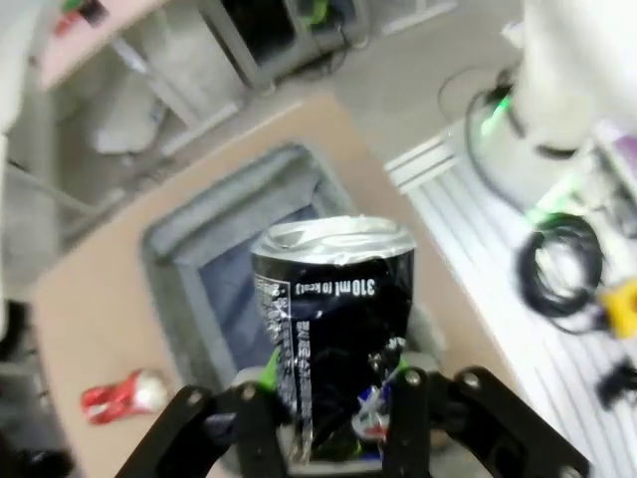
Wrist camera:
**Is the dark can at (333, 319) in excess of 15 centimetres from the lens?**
no

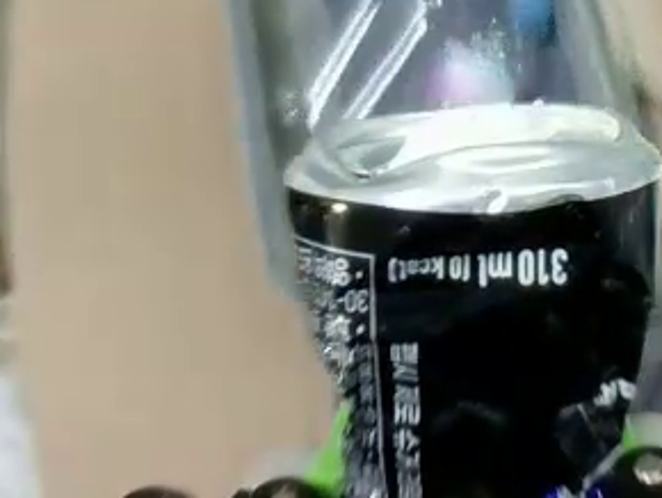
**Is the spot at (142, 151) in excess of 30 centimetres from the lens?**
yes

